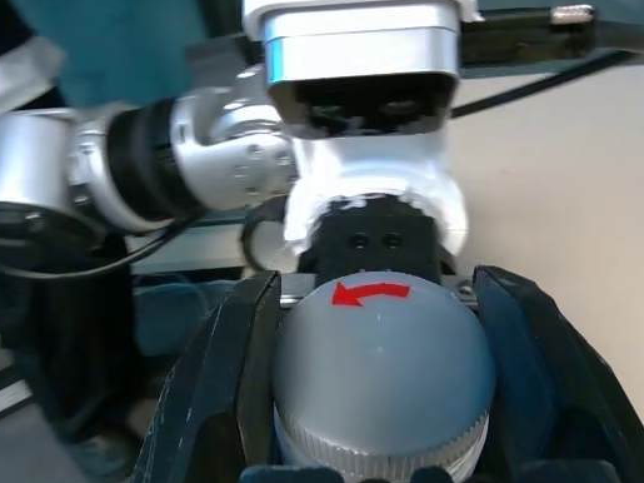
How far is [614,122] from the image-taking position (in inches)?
20.91

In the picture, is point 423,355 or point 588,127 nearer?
point 423,355

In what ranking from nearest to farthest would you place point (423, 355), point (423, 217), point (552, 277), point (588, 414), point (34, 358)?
point (588, 414)
point (423, 355)
point (423, 217)
point (552, 277)
point (34, 358)

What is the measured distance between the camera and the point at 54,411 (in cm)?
92.4

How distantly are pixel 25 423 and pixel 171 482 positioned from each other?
4.151 feet

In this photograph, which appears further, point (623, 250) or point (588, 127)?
point (588, 127)

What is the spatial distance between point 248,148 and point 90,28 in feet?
4.009

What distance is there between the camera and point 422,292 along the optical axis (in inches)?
4.52

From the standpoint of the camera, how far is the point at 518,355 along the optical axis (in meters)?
0.094

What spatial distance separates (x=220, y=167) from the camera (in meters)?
0.242

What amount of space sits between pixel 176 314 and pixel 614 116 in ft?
3.307

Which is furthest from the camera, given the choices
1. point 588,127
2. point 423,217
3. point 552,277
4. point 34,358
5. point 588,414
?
point 34,358

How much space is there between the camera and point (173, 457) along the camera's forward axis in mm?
72

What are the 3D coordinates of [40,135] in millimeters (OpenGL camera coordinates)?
(-149, 56, -266)

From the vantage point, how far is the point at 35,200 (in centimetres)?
25.9

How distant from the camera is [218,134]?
236 millimetres

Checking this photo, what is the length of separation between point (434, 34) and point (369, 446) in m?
0.096

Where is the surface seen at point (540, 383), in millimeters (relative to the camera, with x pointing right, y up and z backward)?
(38, -25, -83)

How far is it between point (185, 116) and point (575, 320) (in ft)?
0.915

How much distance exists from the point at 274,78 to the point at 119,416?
1050mm

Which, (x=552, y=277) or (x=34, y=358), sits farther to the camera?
(x=34, y=358)

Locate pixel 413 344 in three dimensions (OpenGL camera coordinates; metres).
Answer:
(0.019, -0.022, -0.104)

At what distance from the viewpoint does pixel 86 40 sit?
1244 millimetres
